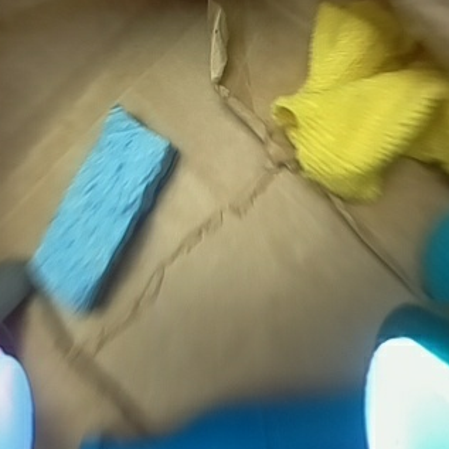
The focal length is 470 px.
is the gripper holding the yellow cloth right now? No, it isn't.
What's the distance to the blue sponge at <101, 208> from the camera position? Tell me briefly. 0.163 m, roughly.
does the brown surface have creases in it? Yes, there are visible creases running across the brown surface.
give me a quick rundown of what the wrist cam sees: A light blue sponge lies on a creased brown paper-like surface at the left, and a crumpled yellow cloth is at the upper right. Parts of the gripper show at the lower left and right edges, with bright glare on them. There's also a blurry blue shape along the bottom edge, and the image has some motion blur.
